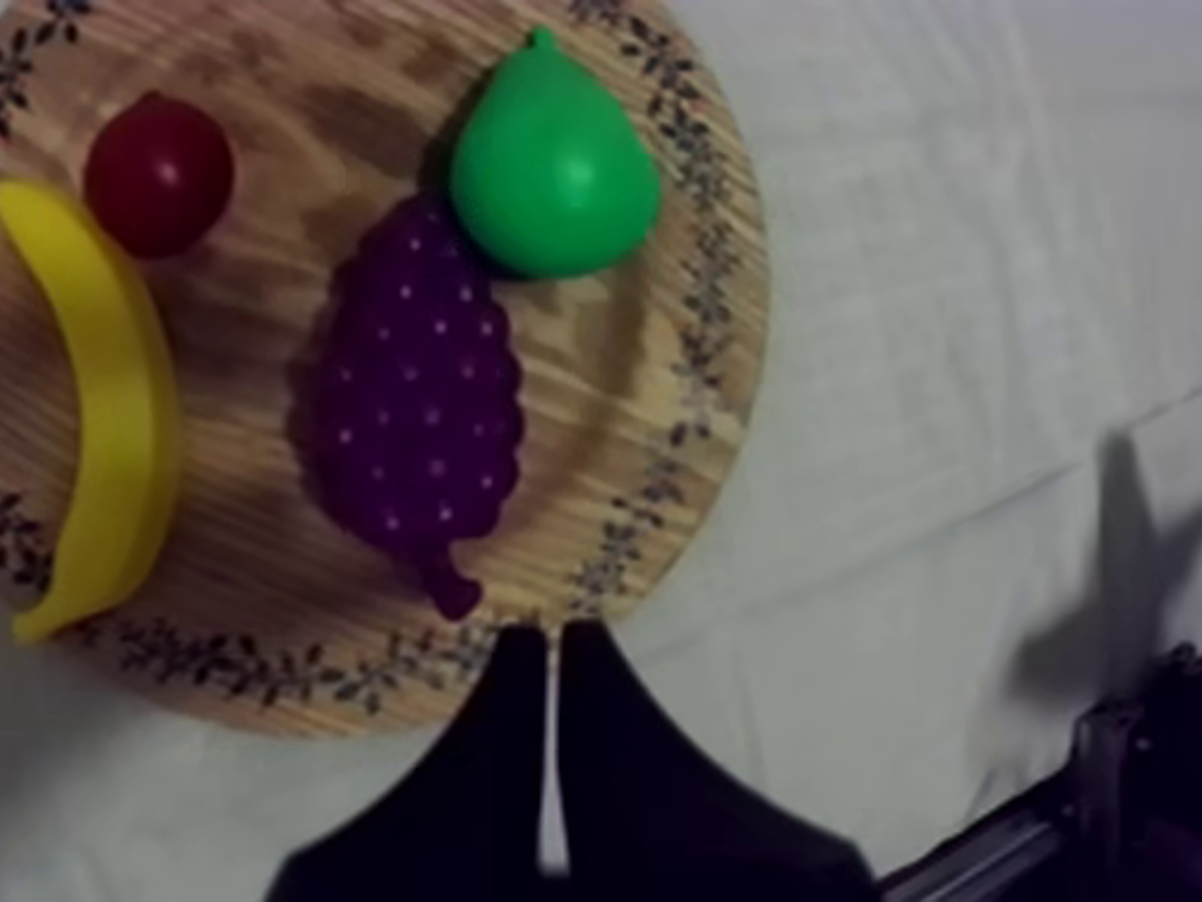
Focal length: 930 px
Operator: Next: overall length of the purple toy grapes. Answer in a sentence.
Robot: I'd put the purple toy grapes at 12.0 cm.
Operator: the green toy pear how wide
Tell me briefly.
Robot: Best guess: 7.0 cm.
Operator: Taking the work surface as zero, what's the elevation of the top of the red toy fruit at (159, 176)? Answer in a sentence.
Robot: Its top is 4.7 cm up.
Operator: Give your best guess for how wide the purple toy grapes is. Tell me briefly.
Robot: Around 6.4 cm, I'd say.
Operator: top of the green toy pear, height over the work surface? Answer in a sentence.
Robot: It reaches 6.4 cm.
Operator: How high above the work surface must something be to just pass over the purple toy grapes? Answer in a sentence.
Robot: It reaches 5.2 cm.
